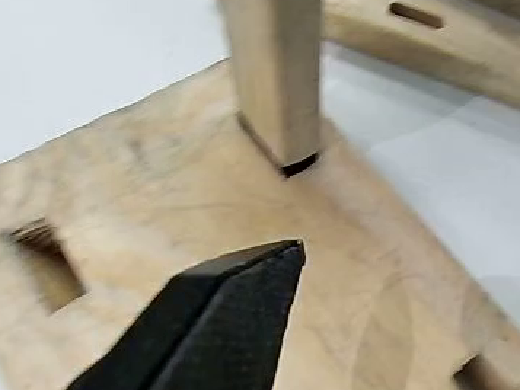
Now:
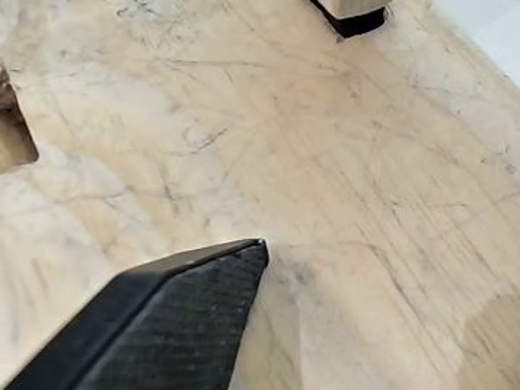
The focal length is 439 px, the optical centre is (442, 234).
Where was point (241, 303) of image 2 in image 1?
on the gripper
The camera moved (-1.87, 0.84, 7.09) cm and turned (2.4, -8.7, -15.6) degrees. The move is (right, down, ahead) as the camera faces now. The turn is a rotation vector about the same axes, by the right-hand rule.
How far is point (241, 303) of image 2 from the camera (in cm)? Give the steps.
Match in image 1: it moves with the camera, so can't triangulate
Depth ≈ 8.5 cm
